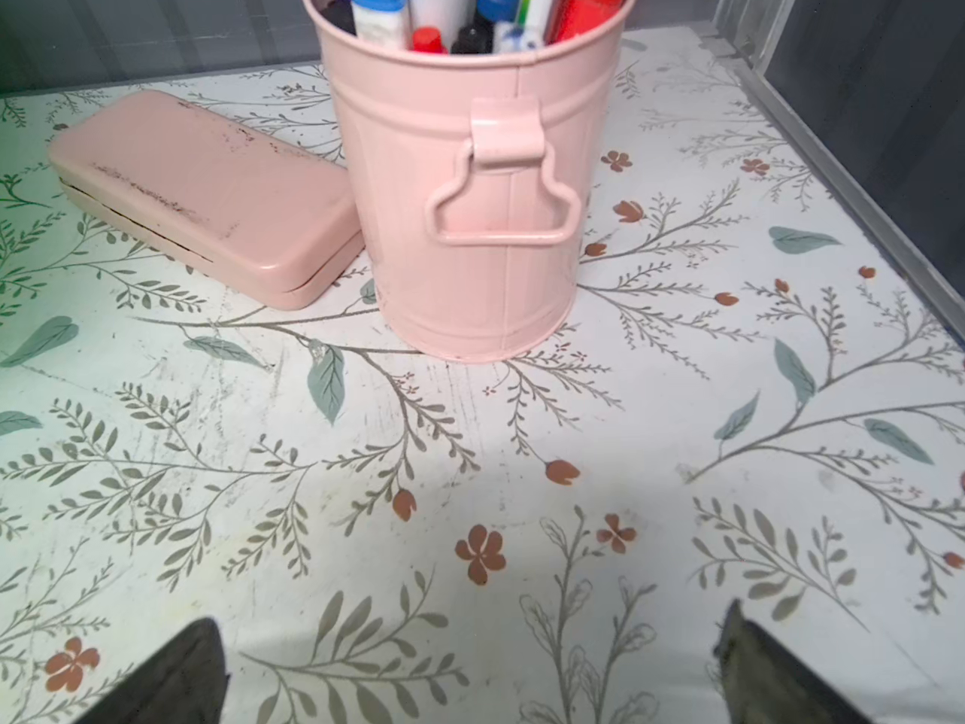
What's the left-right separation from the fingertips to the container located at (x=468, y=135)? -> Left by 0.4 centimetres
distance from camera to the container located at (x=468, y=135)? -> Approximately 13.9 centimetres
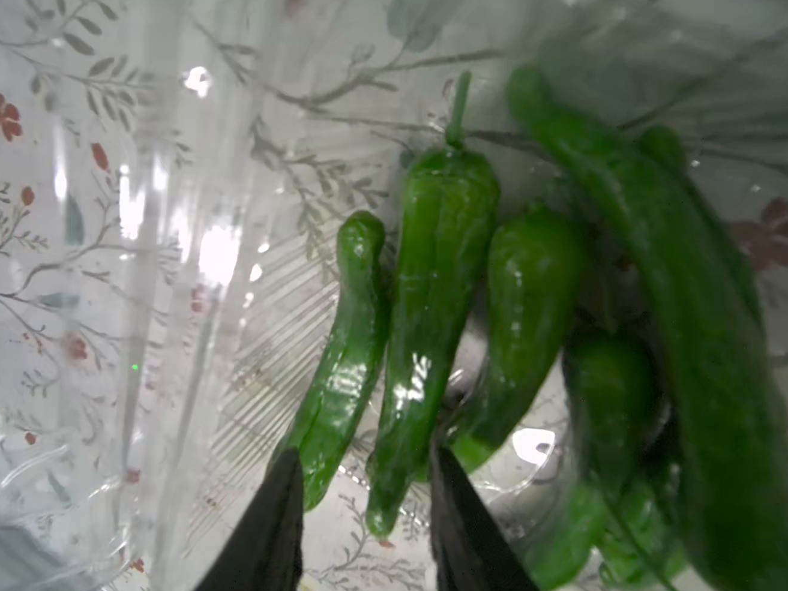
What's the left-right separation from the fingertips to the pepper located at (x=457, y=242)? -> Right by 1.9 centimetres
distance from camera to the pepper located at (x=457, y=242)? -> Approximately 9.2 centimetres
